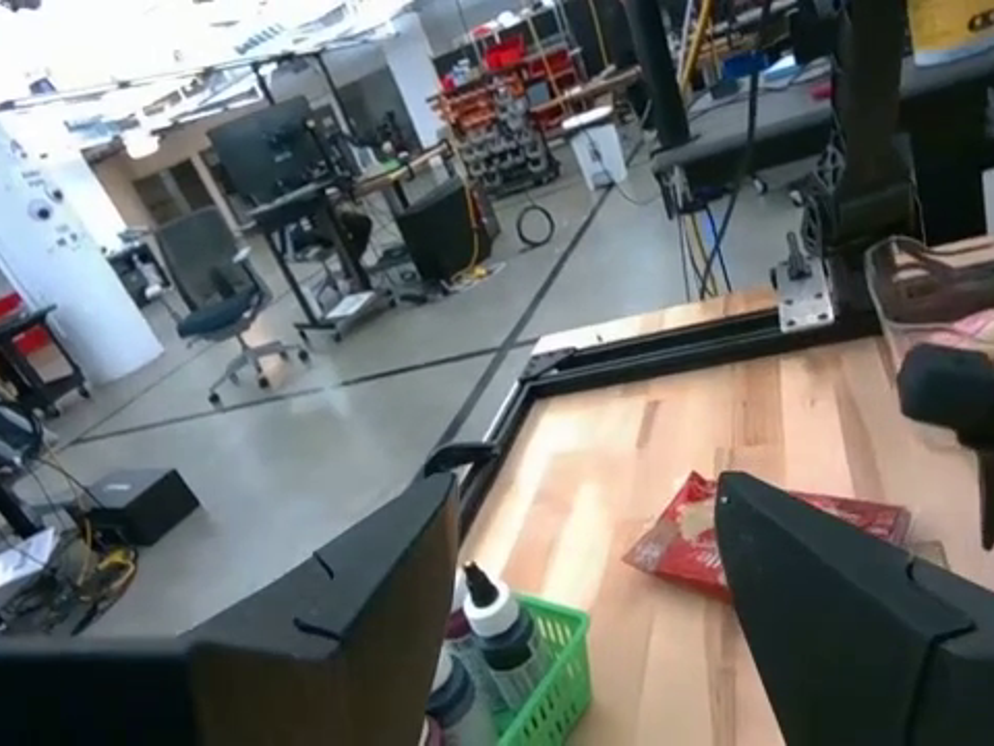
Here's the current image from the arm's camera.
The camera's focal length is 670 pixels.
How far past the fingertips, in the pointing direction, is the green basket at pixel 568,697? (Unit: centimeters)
19.6 centimeters

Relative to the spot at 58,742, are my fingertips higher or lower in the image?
higher

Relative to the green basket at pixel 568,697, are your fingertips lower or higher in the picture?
higher

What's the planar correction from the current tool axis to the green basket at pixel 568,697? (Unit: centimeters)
right by 1.1 centimeters, down by 24.1 centimeters

